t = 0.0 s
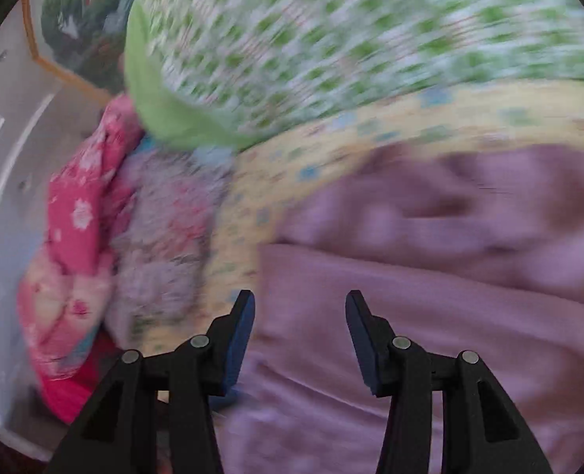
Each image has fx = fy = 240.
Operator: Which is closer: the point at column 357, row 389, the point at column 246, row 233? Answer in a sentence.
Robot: The point at column 357, row 389 is closer to the camera.
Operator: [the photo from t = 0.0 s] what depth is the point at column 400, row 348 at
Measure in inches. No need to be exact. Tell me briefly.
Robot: Looks like 3 inches.
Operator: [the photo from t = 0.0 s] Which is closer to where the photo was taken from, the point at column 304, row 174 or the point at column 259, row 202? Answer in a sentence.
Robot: The point at column 304, row 174 is nearer.
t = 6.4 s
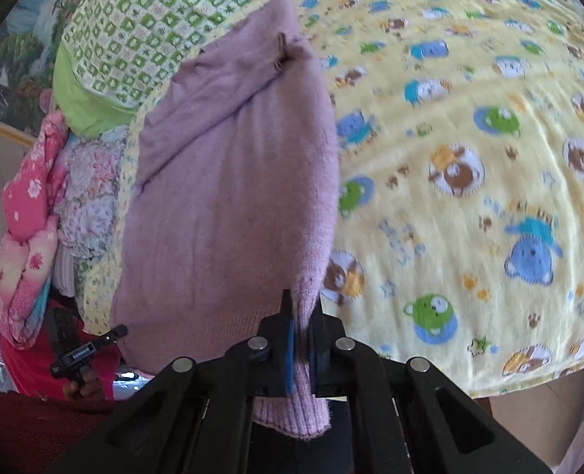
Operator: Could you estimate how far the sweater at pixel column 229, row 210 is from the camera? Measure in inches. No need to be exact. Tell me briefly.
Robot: Around 9 inches.
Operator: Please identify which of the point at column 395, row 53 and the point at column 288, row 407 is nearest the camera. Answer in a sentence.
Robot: That would be the point at column 288, row 407.
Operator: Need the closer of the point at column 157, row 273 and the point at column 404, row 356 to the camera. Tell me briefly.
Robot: The point at column 404, row 356.
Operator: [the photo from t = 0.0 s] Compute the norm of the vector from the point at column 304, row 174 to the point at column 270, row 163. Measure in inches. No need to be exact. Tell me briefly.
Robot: Close to 4 inches.
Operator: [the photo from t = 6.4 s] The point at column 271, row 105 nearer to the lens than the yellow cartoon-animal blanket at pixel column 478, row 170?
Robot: no
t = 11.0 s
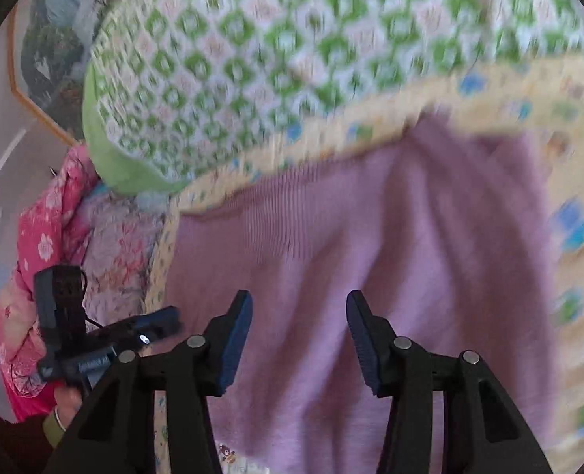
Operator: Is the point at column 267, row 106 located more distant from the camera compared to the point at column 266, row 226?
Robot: yes
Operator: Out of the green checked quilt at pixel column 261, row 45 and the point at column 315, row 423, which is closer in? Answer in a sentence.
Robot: The point at column 315, row 423 is closer.
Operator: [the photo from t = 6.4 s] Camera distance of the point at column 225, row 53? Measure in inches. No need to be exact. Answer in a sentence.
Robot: It's 13 inches away.
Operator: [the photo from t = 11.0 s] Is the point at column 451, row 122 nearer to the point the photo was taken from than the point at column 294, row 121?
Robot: yes
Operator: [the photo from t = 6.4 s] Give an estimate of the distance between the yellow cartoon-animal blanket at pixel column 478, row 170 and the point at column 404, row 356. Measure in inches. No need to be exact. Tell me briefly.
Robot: Roughly 5 inches in a straight line.
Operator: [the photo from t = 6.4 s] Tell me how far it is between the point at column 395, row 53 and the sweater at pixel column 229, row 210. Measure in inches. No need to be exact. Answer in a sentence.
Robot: It comes to 9 inches.
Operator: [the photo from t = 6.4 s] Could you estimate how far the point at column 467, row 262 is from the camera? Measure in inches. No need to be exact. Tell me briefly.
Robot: Estimated at 4 inches.
